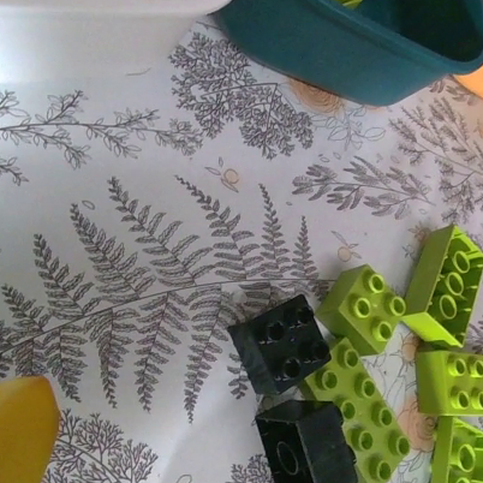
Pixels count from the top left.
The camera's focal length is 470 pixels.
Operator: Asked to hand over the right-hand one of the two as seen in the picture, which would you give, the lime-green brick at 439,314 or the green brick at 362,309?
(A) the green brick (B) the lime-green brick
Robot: B
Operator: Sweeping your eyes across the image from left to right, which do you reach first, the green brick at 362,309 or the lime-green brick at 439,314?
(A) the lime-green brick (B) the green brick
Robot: B
